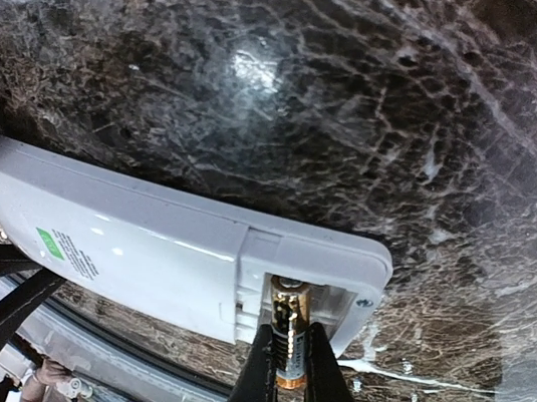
Prompt: Find the gripper displacement, left-right and up-down in the camera view, that aligns it with the remote at pixel (149, 258). Reply in plain English.
Response: To line the gripper up with the remote at pixel (149, 258), it should move 35 millimeters to the left and 32 millimeters up.

Prompt: Please say distance from gripper finger tip until the gold-and-black battery at pixel (290, 348). Reply in plain English.
Response: Straight-line range from the fingertips to the gold-and-black battery at pixel (290, 348): 11 millimeters.

